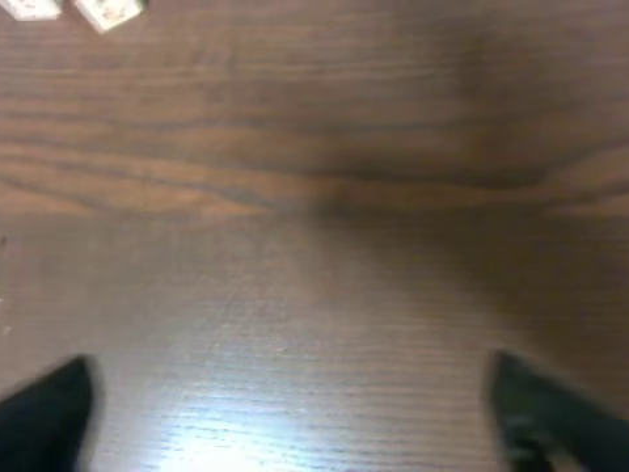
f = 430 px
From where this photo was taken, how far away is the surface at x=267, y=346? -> Roughly 22.1 cm.
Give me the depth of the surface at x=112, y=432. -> Roughly 21.7 cm.
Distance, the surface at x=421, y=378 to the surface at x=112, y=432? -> Roughly 16.3 cm.
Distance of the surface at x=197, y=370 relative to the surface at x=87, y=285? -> Roughly 7.9 cm.
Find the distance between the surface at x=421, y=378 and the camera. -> Roughly 21.6 cm.
